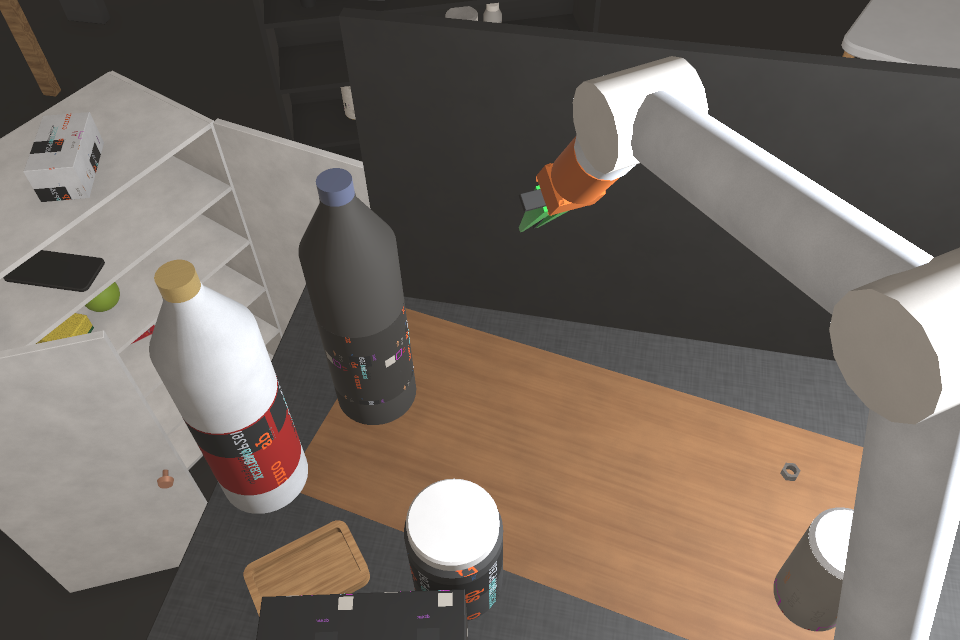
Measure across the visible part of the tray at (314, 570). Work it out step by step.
True span ≈ 10.6 cm
Opposite edges: (253, 601), (358, 549)
Apparent span = √((358 - 253)² + (601 - 549)²) = 117 px
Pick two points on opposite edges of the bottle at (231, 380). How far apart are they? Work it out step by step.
True span ≈ 8.5 cm
Opposite edges: (178, 410), (269, 360)
Apparent span = √((269 - 178)² + (410 - 360)²) = 104 px
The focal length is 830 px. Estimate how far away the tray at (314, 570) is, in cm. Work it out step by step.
Distance from the camera = focal length × true span / apparent span = 830 × 10.6 / 117 = 75.2 cm
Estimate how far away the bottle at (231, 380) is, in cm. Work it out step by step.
Distance from the camera = focal length × true span / apparent span = 830 × 8.5 / 104 = 67.8 cm
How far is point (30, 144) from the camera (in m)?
1.423
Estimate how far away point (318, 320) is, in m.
0.783
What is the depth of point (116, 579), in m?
1.686
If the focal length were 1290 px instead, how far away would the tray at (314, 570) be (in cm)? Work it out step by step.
Distance from the camera = focal length × true span / apparent span = 1290 × 10.6 / 117 = 116.9 cm
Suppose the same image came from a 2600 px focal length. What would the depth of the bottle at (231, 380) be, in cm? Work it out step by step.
Distance from the camera = focal length × true span / apparent span = 2600 × 8.5 / 104 = 212.5 cm
